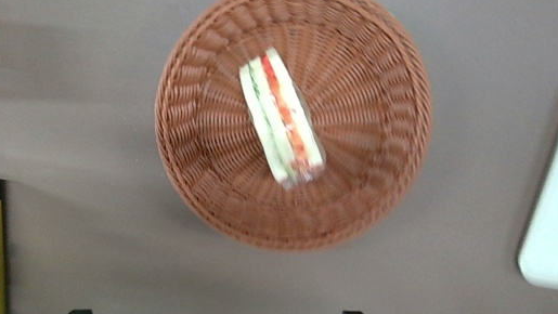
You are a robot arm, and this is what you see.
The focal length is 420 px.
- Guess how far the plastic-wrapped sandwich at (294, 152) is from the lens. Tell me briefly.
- 38.6 cm.
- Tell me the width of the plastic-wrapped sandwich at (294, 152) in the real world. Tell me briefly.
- Approximately 5.2 cm.
